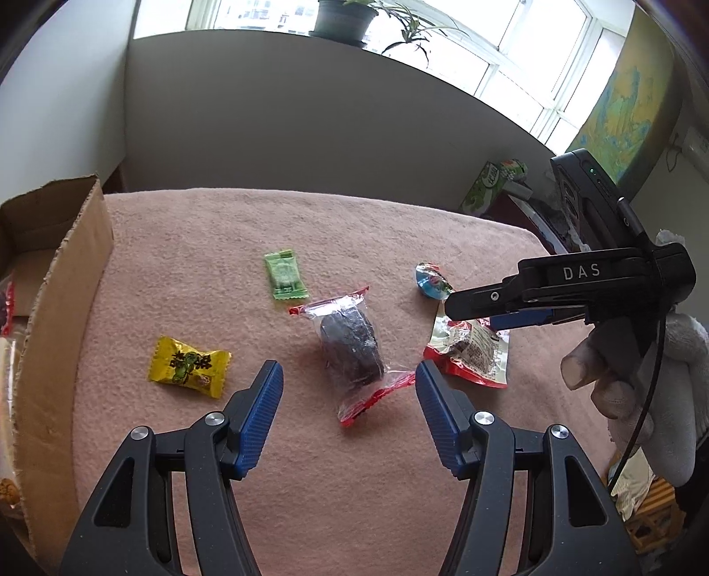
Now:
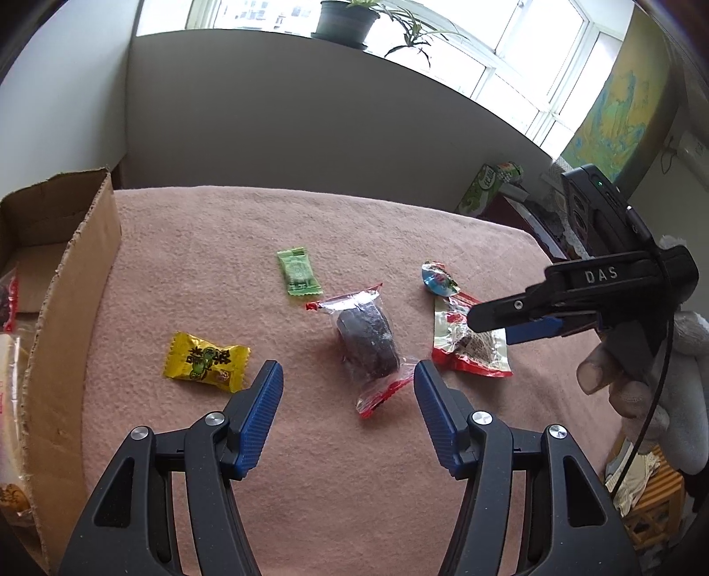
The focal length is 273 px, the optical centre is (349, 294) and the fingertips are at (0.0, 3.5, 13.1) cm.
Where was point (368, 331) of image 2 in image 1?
[349, 338]
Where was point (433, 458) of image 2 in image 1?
[419, 467]
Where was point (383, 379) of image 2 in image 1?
[366, 386]
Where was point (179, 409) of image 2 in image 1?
[162, 412]
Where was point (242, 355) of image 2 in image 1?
[223, 360]
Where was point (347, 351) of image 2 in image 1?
[329, 357]
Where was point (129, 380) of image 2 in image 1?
[116, 382]
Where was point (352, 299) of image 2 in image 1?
[335, 304]
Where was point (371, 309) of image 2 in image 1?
[353, 315]
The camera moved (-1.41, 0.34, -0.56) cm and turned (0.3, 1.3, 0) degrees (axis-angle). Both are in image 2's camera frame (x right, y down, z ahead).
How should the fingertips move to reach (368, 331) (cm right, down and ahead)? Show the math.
Same point in image 1: (349, 338)
Lens distortion: small
With the camera's turn undone = (349, 338) rotated by (-0.3, -1.3, 0) degrees = (343, 339)
Shift in x = 343 - 368 = -25 px
Pixels from centre = 343 - 349 = -6 px
Depth = (focal length * move right - pixels from centre * move ahead) / shift = (273 * (-1.41) - (-6) * (-0.56)) / (-25) = (-384.93 - 3.36) / (-25) = -388.29 / (-25) = 15.5 cm
Right of the camera = (x - centre x) * depth / focal length = (368 - 349) * 15.5 / 273 = 1.1 cm
Down from the camera = (y - centre y) * depth / focal length = (331 - 294) * 15.5 / 273 = 2.1 cm
Offset = (right, down, depth) - fingertips = (1.1, 2.1, 15.5) - (0.0, 3.5, 13.1) = (1.1, -1.4, 2.4) cm
Between the fingers? no
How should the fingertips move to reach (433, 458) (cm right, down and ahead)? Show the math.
Same point in image 1: (419, 467)
Lens distortion: too large to triangulate
Depth ~ 14.1 cm
Right of the camera ~ 5.2 cm
Down from the camera ~ 10.2 cm
Offset = (right, down, depth) - fingertips = (5.2, 10.2, 14.1) - (0.0, 3.5, 13.1) = (5.2, 6.7, 1.0) cm
Between the fingers? no
